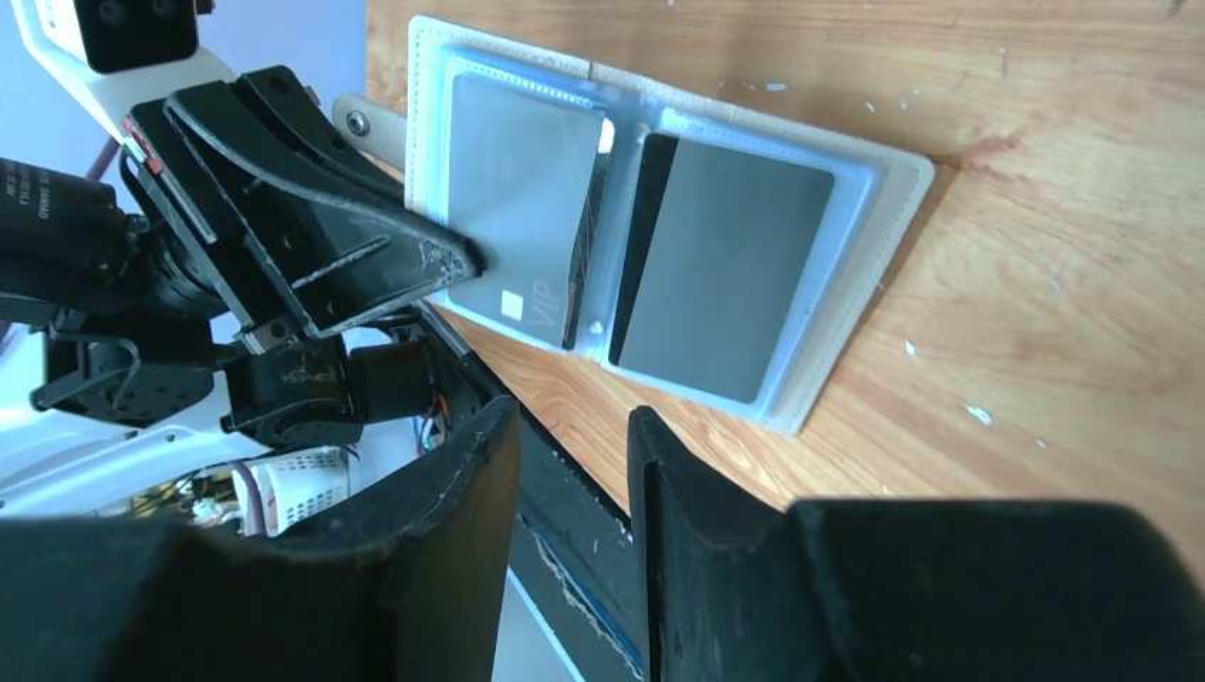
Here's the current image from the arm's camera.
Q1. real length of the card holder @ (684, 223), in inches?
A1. 6.1 inches end to end.

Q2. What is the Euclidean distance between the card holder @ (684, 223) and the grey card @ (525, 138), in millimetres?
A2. Estimated: 55 millimetres.

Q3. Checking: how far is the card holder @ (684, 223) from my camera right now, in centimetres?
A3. The depth is 18.4 centimetres.

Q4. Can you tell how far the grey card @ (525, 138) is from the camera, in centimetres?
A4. It's about 18.5 centimetres away.

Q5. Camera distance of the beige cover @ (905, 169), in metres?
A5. It's roughly 0.166 metres from the lens.

